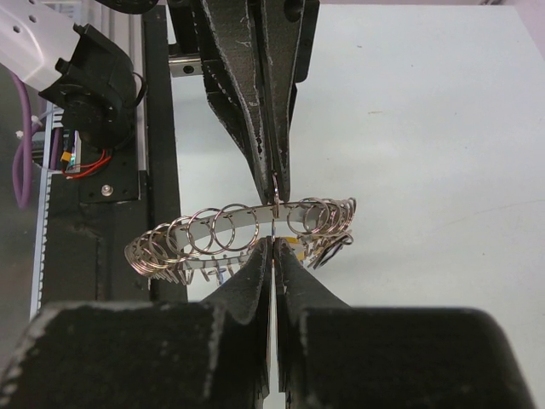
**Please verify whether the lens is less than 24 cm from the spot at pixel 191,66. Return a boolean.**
true

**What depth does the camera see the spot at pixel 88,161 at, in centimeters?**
43.2 cm

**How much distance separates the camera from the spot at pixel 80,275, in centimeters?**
38.5 cm

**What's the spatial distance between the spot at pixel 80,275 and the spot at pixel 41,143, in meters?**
0.196 m

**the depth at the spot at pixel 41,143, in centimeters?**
44.3 cm

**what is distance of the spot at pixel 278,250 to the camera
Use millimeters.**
124 mm

